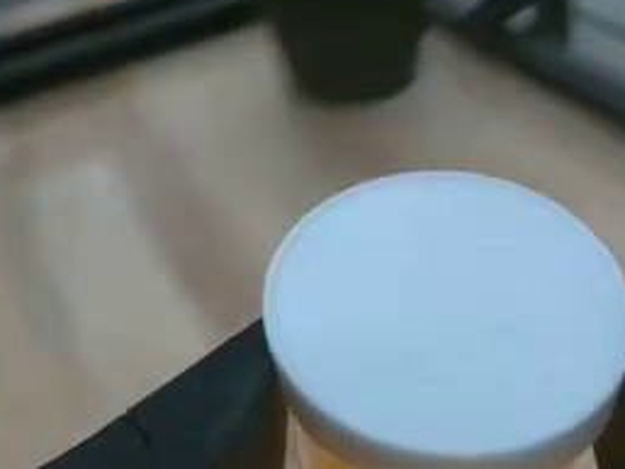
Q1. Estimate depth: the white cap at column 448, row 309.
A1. The z-distance from the camera to the white cap at column 448, row 309 is 0.091 meters.

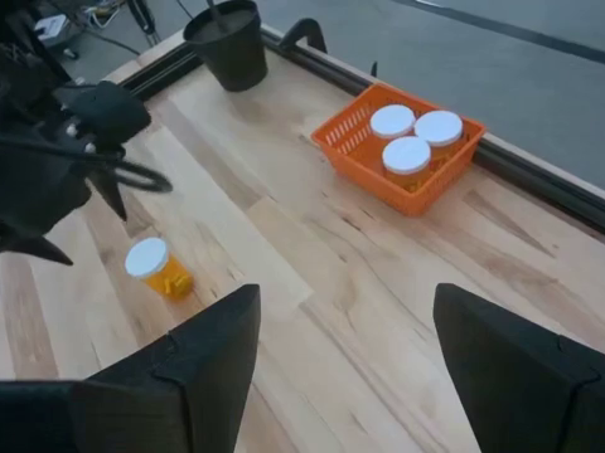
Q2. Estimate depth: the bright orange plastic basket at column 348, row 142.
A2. The z-distance from the camera to the bright orange plastic basket at column 348, row 142 is 0.491 meters.

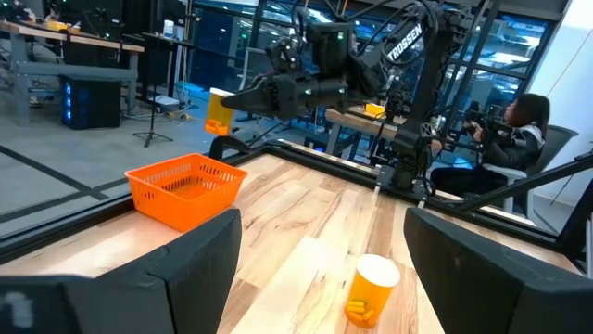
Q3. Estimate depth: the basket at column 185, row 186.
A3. The z-distance from the camera to the basket at column 185, row 186 is 0.505 meters.

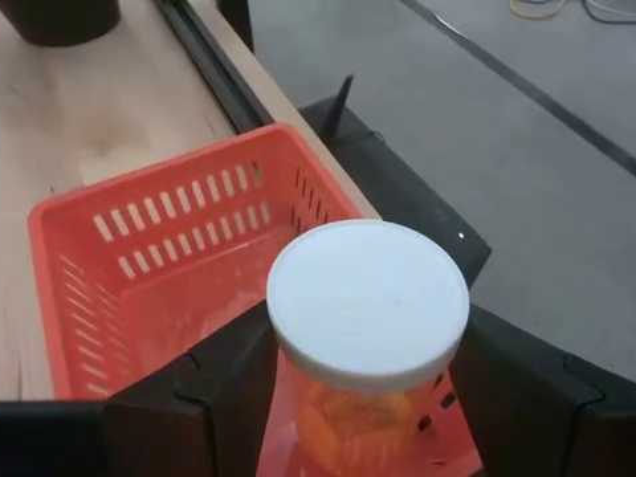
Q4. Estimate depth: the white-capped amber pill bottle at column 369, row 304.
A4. The z-distance from the camera to the white-capped amber pill bottle at column 369, row 304 is 0.088 meters.

